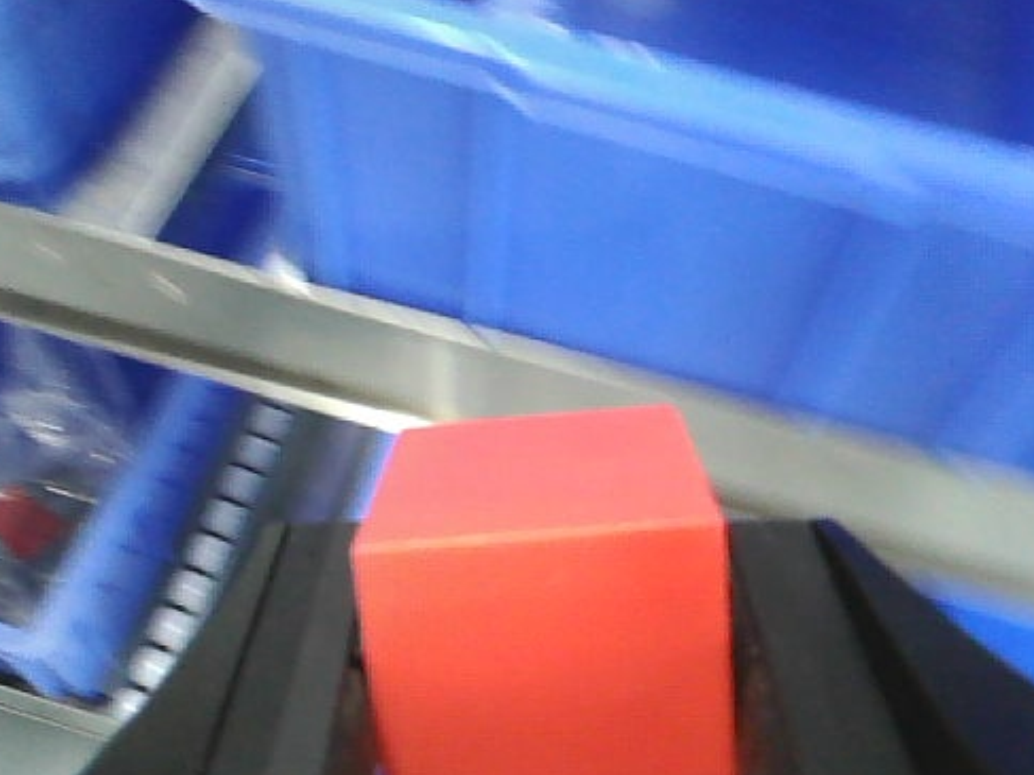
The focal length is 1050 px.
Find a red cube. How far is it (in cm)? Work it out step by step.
Location: (542, 557)
Edges: (363, 649), (729, 619)
Size in pixels = √((729 - 363)² + (649 - 619)²) = 367 px
Real size ≈ 3.5 cm
Depth = focal length · real size / size in pixels = 1050 · 3.5 / 367 = 10.0 cm
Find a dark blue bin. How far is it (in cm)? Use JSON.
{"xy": [826, 126], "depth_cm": 32.8}
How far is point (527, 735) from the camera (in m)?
0.104
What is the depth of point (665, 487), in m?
0.104
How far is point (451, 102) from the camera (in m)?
0.365
